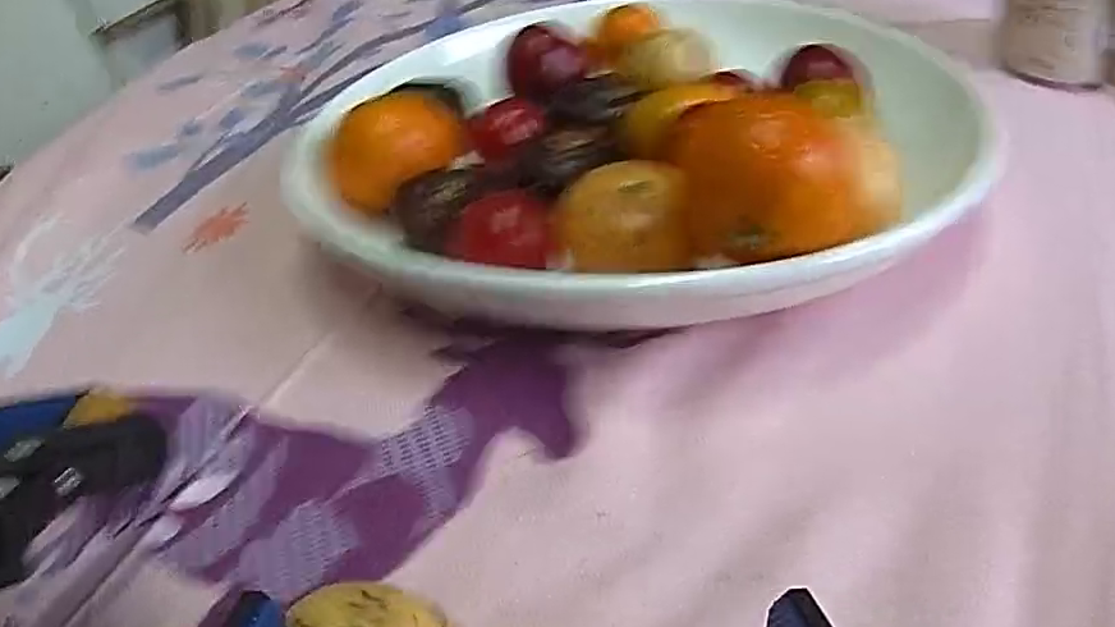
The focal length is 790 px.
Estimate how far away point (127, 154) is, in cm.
42.0
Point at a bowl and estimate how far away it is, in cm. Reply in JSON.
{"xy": [941, 123], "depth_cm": 24.7}
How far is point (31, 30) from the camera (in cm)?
108.0
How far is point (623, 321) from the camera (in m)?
0.198
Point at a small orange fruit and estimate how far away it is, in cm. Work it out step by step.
Position in the image: (400, 134)
Opposite edges: (334, 185), (444, 105)
Size in the image = sqrt((444 - 334)^2 + (185 - 105)^2) = 136 px
Real size: about 4.7 cm
Depth = focal length * real size / size in the image = 790 * 4.7 / 136 = 27.3 cm
